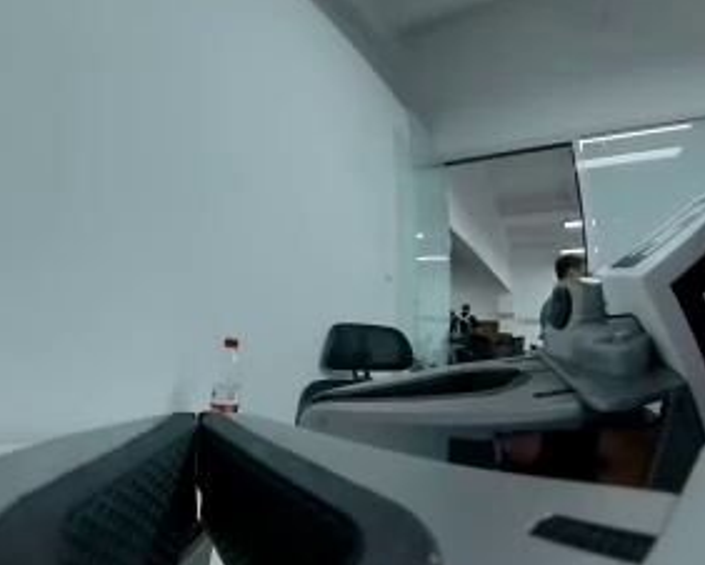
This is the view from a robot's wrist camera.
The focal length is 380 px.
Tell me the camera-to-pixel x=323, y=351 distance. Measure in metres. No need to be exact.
About 1.4 metres
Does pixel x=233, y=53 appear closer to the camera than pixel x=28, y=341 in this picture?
No
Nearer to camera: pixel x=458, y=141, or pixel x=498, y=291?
Pixel x=458, y=141
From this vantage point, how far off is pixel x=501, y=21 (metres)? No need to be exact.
About 2.5 metres
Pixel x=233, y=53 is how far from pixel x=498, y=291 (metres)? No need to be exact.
About 6.4 metres
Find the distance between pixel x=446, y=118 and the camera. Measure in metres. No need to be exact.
About 2.6 metres
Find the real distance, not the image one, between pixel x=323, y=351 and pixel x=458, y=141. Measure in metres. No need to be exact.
About 1.9 metres
